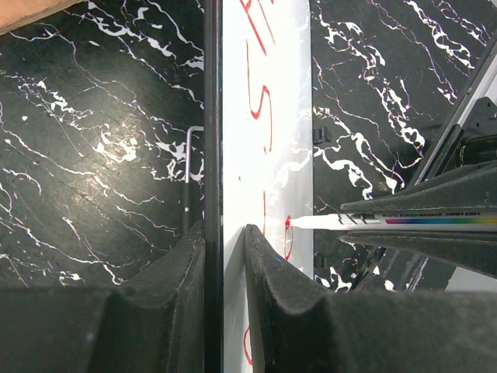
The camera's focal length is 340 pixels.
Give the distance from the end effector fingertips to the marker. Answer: 0.100 meters in a straight line.
